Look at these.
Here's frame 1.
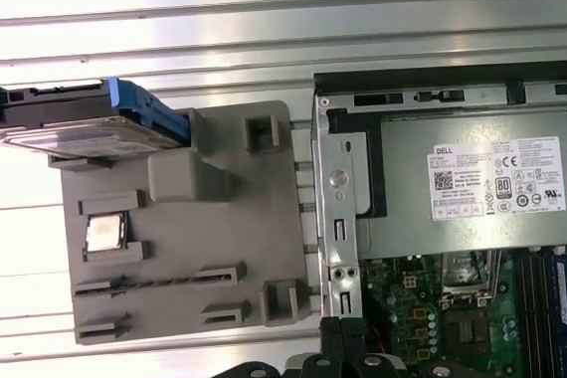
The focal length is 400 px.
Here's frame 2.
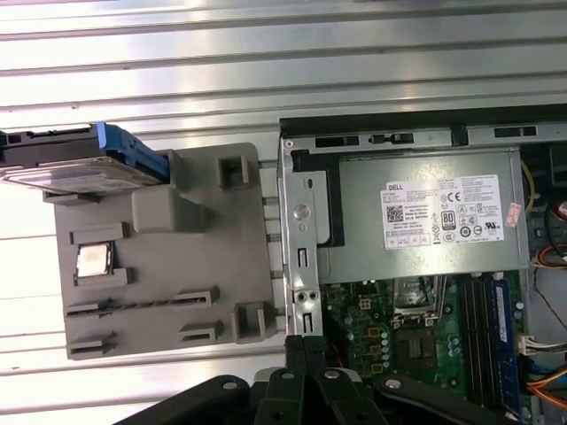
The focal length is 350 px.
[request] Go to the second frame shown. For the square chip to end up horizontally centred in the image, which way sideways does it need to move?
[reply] left
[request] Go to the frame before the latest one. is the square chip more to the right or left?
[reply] right
